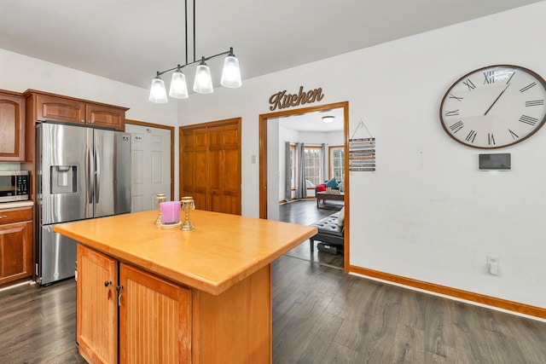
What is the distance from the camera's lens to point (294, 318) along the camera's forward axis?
6.81 feet

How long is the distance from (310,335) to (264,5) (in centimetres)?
269

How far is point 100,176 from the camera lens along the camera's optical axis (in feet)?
9.87

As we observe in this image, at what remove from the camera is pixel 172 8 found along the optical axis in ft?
6.93

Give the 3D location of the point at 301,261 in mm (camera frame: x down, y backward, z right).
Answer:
(1078, -3346, 388)

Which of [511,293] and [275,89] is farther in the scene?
[275,89]

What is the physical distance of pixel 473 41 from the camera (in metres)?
2.28

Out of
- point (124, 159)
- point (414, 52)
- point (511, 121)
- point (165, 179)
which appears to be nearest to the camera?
point (511, 121)

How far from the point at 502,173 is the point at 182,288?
8.99 ft

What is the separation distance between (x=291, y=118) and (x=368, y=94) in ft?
15.6

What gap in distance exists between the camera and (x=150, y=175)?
432cm

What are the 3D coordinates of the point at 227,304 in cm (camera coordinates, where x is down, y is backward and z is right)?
(57, -115, -21)

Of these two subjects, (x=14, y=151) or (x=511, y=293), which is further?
(x=14, y=151)

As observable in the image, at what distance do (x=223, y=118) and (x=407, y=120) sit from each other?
8.84 ft

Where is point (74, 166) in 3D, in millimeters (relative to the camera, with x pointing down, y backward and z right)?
(-174, -2793, -2249)

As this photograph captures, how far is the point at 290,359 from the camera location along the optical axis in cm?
163

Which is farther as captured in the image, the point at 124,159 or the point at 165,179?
the point at 165,179

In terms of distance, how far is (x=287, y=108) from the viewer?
3.38 metres

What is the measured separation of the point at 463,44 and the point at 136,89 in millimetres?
4413

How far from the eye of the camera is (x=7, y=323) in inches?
77.8

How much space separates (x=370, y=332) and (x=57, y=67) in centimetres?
463

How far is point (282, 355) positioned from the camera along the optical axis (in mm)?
1668

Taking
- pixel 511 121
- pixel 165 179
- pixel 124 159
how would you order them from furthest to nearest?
pixel 165 179 > pixel 124 159 > pixel 511 121
